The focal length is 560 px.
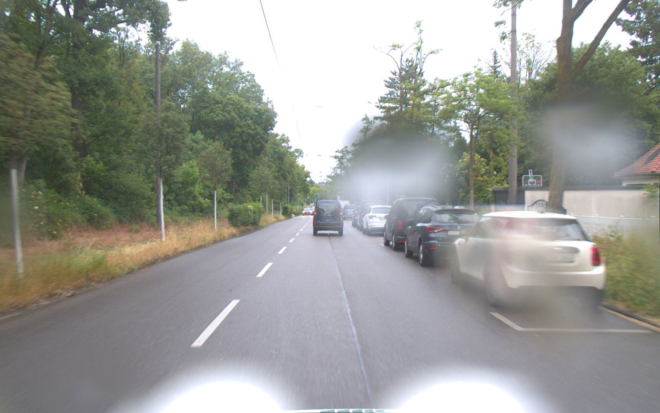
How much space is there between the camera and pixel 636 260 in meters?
9.12

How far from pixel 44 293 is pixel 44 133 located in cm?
279

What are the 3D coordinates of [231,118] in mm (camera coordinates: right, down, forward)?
(-11764, -9078, 62784)

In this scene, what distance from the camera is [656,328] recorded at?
7214 mm

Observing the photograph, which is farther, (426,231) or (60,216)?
(60,216)

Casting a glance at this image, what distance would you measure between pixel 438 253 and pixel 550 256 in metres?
5.67

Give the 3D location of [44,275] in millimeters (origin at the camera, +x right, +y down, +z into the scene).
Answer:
(-5116, 1215, 9765)

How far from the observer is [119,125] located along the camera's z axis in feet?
108

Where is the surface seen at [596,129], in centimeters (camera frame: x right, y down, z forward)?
(1639, -442, 3482)

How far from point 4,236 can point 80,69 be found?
11534 millimetres

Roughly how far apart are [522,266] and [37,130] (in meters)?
8.47

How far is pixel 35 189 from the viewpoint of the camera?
25.6 meters

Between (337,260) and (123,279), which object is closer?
(123,279)

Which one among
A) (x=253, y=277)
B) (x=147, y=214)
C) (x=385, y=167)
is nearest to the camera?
(x=253, y=277)

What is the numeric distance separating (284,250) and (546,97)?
24.9 m

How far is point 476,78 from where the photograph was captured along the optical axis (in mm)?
19024

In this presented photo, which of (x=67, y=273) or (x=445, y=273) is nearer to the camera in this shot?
(x=67, y=273)

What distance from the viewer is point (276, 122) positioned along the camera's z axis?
75371 mm

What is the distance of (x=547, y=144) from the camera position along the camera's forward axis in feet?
115

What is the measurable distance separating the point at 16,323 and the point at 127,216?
2687cm

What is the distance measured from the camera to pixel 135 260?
14.7 meters

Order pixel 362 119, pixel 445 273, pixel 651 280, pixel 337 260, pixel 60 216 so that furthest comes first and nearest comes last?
pixel 362 119 → pixel 60 216 → pixel 337 260 → pixel 445 273 → pixel 651 280

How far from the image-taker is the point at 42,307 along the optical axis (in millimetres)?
9286
